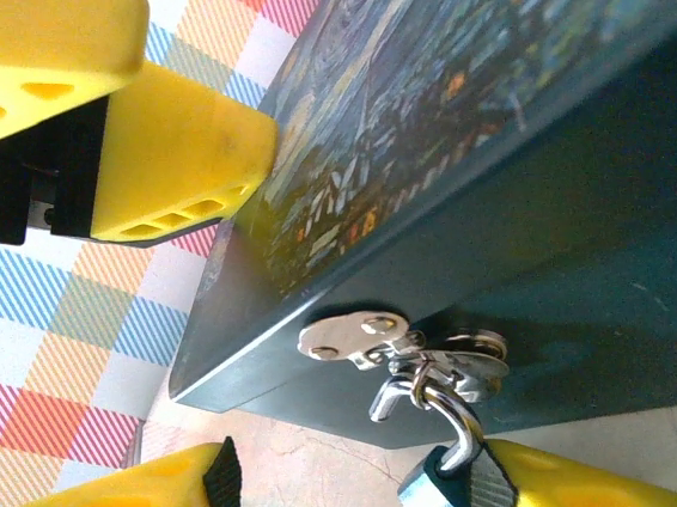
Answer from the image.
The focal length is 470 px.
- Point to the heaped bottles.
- I can't tell, because I don't see any heaped bottles.
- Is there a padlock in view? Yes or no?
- yes
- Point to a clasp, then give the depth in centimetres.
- (355, 335), 8 centimetres
